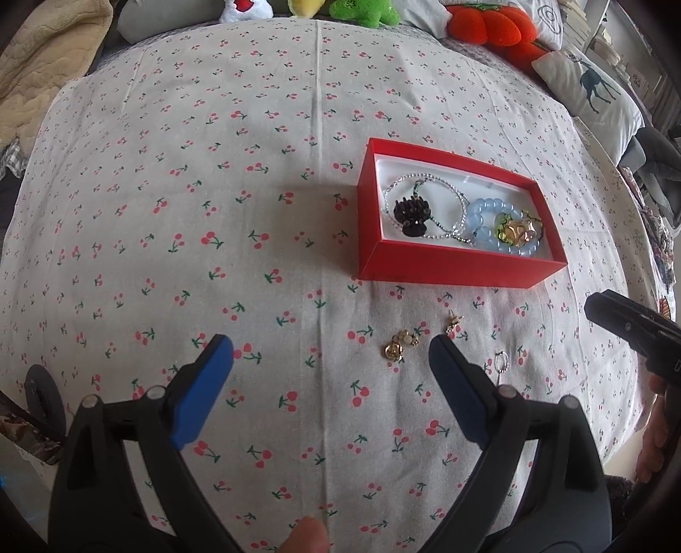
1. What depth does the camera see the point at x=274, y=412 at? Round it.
Looks like 14 cm.
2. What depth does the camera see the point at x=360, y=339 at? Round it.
Looks like 17 cm.
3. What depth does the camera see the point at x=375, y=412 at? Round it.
Looks like 15 cm.
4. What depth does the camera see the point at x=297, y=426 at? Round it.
Looks like 14 cm.
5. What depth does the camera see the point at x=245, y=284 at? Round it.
Looks like 17 cm.
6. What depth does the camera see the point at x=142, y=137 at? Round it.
Looks like 22 cm.
